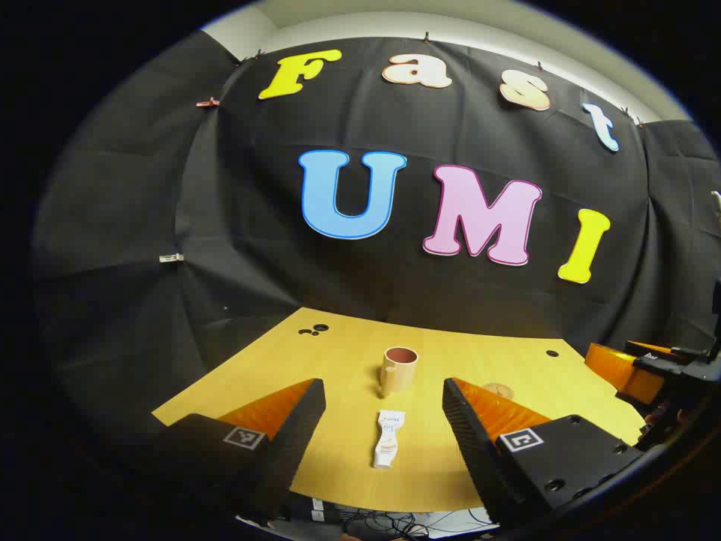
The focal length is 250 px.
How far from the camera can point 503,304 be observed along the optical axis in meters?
0.70

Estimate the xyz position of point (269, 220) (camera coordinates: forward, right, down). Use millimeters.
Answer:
(801, -325, -201)

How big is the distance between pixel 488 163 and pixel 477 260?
0.35m

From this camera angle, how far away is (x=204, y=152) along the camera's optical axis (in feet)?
2.23

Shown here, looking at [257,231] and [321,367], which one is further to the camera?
[257,231]

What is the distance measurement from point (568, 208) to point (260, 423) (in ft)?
2.94

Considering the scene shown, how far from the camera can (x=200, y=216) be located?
0.75 metres

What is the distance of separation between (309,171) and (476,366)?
0.84m

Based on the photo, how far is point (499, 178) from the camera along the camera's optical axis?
58.7 centimetres

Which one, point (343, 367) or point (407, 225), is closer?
point (343, 367)

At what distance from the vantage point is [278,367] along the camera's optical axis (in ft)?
1.73

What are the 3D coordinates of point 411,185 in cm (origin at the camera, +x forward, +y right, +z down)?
(66.7, 14.8, -28.8)

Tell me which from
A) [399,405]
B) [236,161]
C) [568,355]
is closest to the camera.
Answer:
[399,405]

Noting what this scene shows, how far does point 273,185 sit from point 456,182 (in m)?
0.60

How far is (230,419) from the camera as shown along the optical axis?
8.1 cm

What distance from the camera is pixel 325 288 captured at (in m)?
0.84

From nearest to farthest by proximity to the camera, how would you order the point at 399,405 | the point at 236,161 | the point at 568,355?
the point at 399,405, the point at 568,355, the point at 236,161

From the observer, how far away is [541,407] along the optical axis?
347 millimetres

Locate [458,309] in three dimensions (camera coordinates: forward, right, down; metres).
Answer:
(0.752, 0.327, 0.148)

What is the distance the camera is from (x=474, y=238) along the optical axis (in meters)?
0.66

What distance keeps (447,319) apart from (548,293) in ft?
1.26

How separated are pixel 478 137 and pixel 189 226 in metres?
1.03
